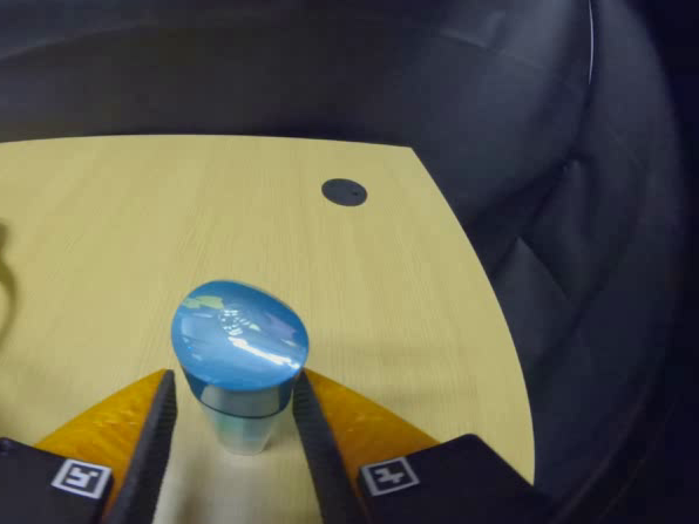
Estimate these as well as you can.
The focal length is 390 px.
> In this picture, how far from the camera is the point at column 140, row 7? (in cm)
38.7
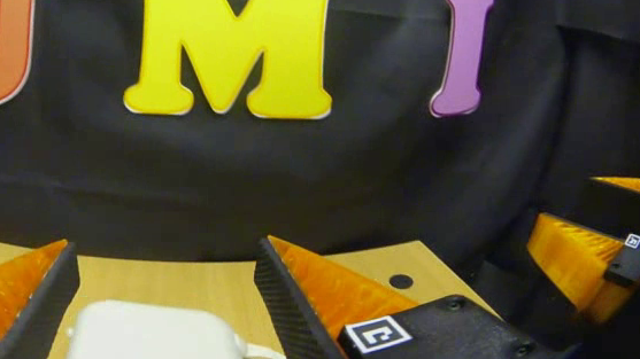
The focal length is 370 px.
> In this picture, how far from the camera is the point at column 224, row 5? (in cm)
46.6
